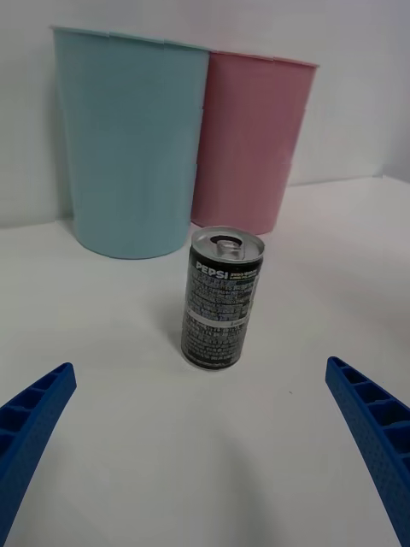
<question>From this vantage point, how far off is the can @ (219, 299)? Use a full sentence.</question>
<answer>The camera is separated from the can @ (219, 299) by 23.3 cm.</answer>
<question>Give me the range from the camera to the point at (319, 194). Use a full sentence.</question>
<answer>The camera is separated from the point at (319, 194) by 69.7 cm.</answer>
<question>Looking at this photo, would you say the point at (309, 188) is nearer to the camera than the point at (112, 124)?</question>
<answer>No</answer>
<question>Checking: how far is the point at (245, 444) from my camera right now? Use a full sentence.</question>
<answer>The point at (245, 444) lies at roughly 21.4 cm from the camera.</answer>
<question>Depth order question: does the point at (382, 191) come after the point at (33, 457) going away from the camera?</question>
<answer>Yes</answer>
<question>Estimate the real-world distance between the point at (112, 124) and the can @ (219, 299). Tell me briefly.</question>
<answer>Straight-line distance, the point at (112, 124) to the can @ (219, 299): 21.3 cm.</answer>
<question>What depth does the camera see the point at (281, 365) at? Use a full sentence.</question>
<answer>The point at (281, 365) lies at roughly 28.0 cm from the camera.</answer>
